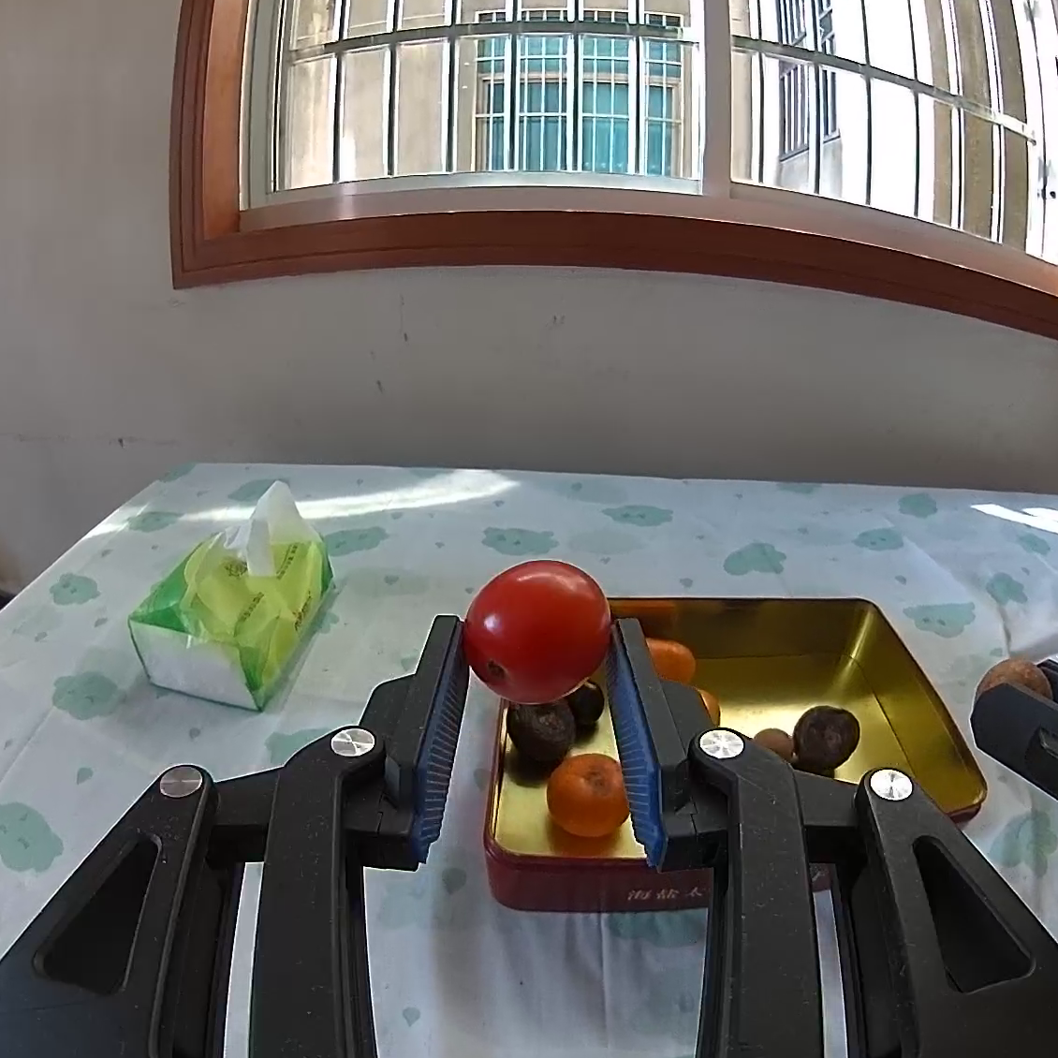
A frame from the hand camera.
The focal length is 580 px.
Operator: Between the small red tomato at x=539, y=624 and the green tissue pack, which one is actually smaller?
Robot: the small red tomato
Operator: which direction does the green tissue pack need to be dragged to reach the small red tomato at x=539, y=624, right or left?
Robot: right
Operator: In this wrist-camera image, is the green tissue pack closer to the camera than the small red tomato at x=539, y=624 or farther from it?
Robot: farther
